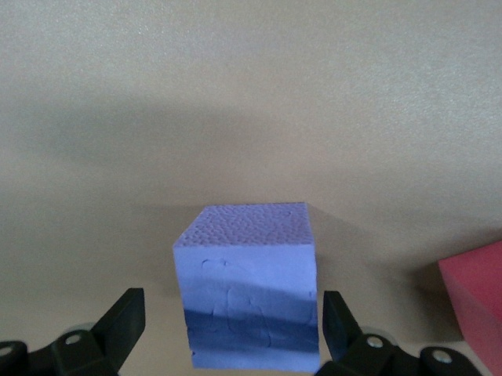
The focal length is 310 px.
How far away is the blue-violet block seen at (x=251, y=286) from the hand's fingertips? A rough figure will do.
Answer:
4 cm.
